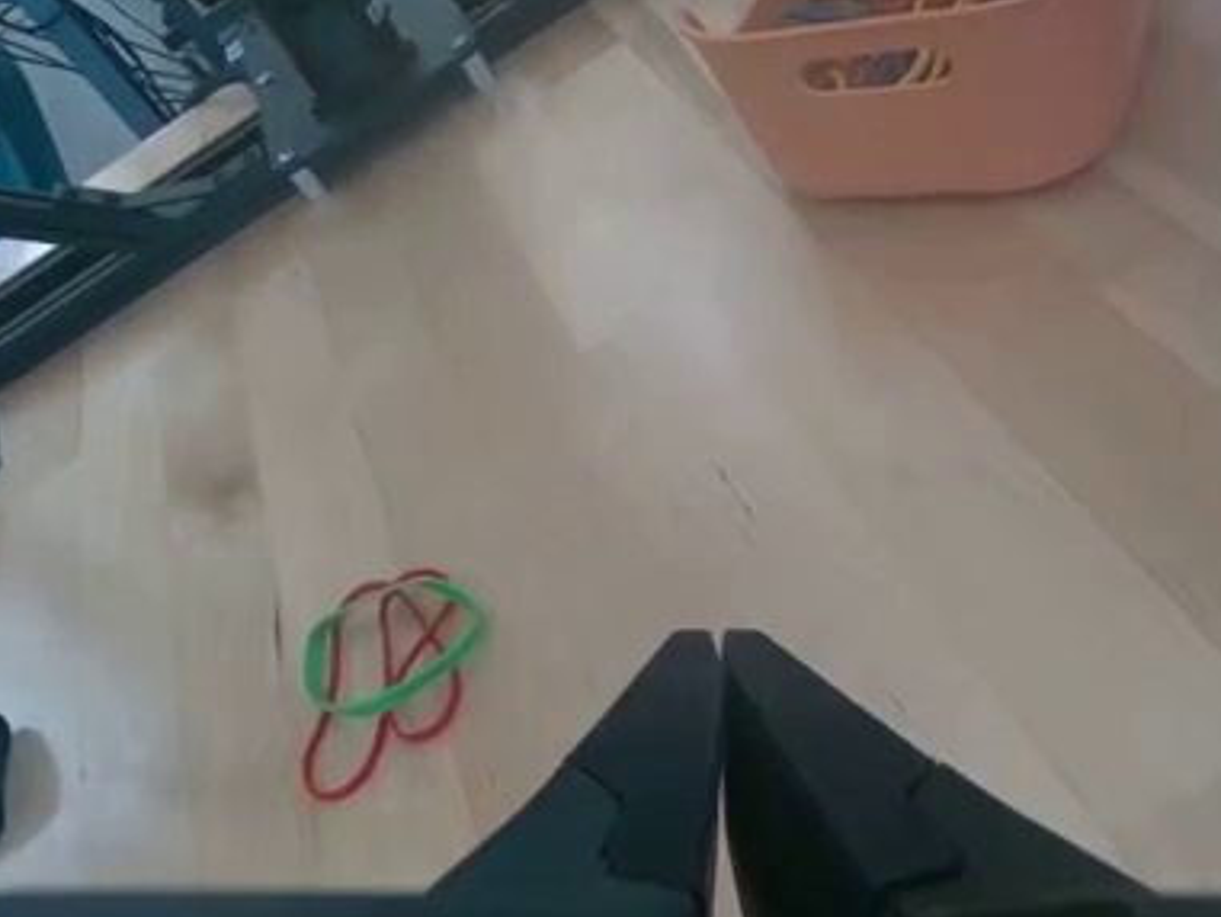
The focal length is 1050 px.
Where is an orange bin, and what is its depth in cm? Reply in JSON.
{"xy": [953, 72], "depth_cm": 30.3}
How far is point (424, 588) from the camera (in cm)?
35.5
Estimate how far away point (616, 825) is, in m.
0.065
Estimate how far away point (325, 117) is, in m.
0.537
